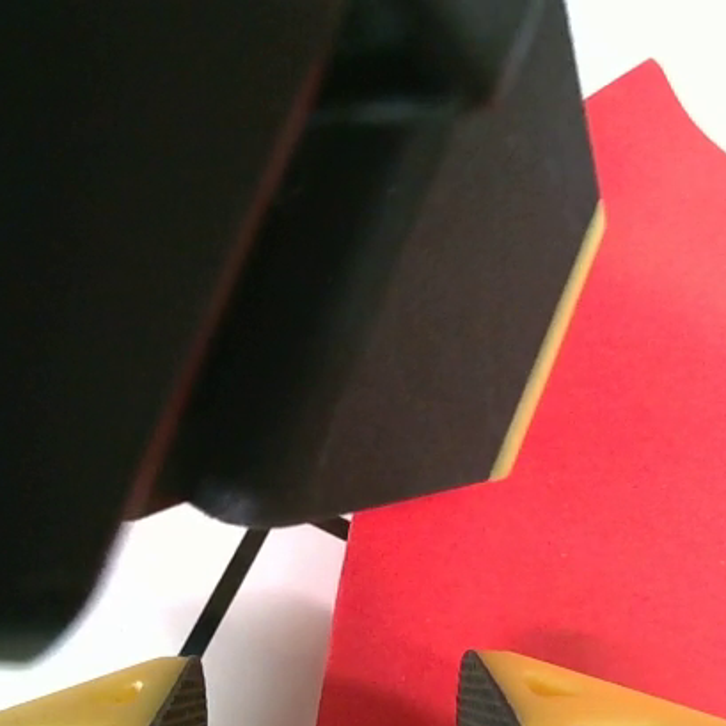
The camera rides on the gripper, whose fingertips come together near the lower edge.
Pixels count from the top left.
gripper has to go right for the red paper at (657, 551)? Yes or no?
yes
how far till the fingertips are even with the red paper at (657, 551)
1.7 in
